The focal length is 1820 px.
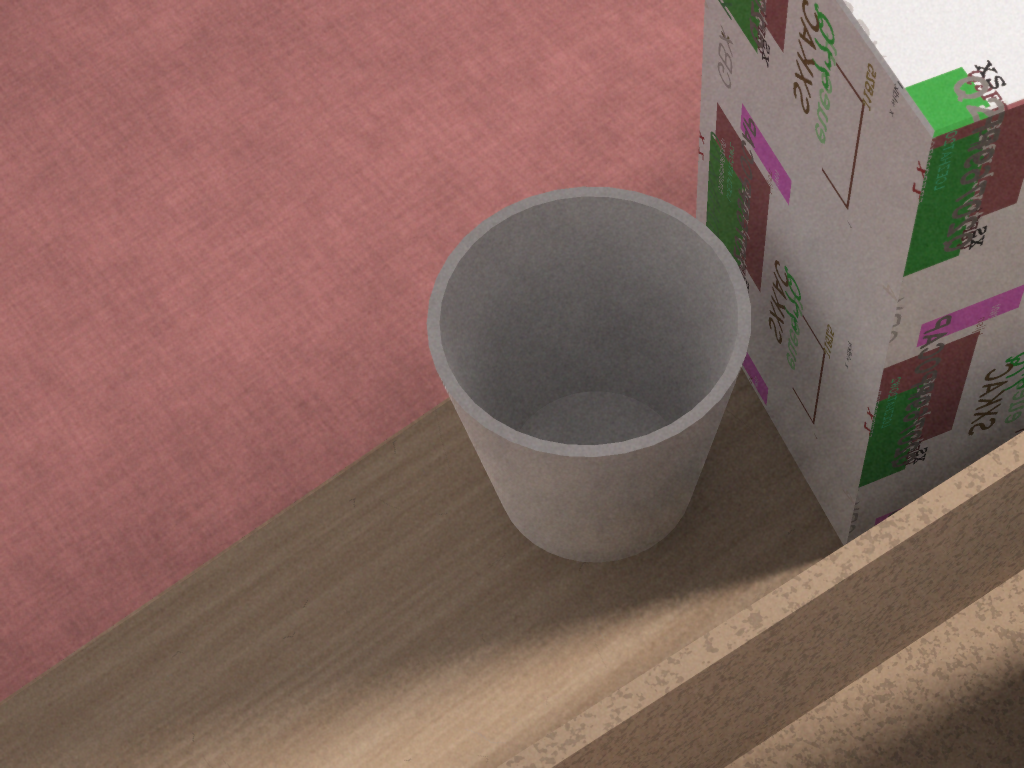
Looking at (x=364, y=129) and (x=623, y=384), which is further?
(x=364, y=129)

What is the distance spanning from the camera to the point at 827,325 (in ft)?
1.377

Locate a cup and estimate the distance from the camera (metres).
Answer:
(591, 362), 0.486 metres

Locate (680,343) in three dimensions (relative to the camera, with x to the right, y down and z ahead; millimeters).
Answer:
(43, -10, 463)

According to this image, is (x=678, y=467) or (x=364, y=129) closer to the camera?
(x=678, y=467)

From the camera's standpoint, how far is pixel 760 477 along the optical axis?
0.483 m

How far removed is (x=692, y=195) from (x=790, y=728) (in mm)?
1259

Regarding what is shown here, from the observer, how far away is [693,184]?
1678mm

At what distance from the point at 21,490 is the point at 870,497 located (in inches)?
47.81

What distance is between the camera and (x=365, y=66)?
1.778 metres

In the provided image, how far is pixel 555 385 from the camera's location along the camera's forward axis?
490 mm

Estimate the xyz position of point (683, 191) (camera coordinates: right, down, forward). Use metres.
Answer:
(0.158, -0.177, 1.675)

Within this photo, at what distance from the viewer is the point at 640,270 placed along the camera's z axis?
0.455m

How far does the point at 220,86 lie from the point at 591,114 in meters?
0.365

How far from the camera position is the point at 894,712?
443 mm

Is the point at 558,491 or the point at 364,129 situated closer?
the point at 558,491

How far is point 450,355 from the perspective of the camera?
43.0cm

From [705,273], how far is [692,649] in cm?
10.1
